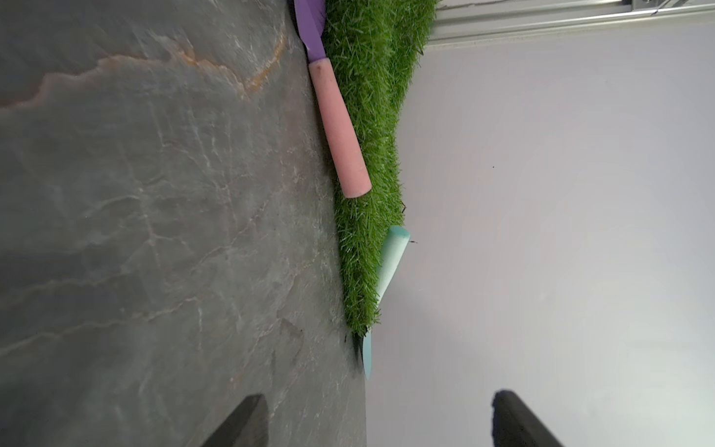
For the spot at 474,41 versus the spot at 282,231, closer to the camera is the spot at 282,231.
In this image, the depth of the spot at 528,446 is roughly 2.8 inches.
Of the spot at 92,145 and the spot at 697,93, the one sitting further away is the spot at 697,93.
